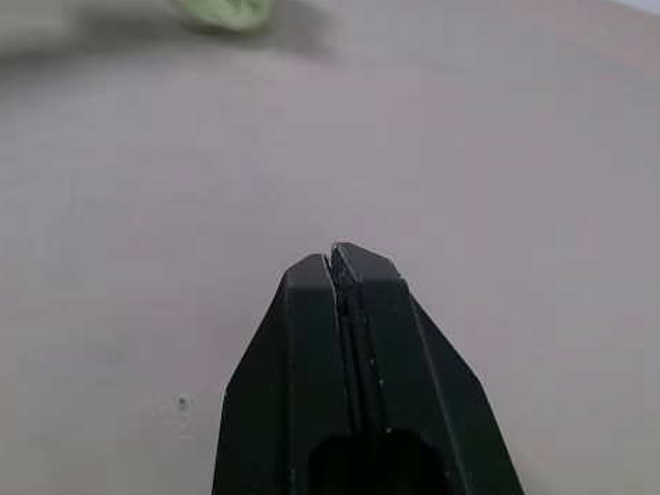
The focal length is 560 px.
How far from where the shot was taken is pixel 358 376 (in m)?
0.066

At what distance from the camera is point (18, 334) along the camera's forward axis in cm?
15.5

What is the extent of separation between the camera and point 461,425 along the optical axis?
6.3cm

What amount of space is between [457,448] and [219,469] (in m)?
0.025

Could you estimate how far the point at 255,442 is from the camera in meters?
0.059

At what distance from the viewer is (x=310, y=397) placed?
0.061 metres

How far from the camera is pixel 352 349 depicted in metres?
0.069

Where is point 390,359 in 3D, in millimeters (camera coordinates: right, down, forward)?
(7, 13, 65)

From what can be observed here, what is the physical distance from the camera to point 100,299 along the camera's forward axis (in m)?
0.169

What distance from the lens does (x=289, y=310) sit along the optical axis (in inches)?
2.82

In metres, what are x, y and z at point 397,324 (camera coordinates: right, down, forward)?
(0.008, 0.010, 0.070)

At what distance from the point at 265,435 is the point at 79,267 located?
0.465 feet

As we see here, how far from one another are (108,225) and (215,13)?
20.0cm

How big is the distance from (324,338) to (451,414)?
0.055 feet

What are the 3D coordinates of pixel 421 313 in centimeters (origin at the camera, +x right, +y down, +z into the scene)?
(1.2, 0.9, 7.4)

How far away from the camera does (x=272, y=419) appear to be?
61mm
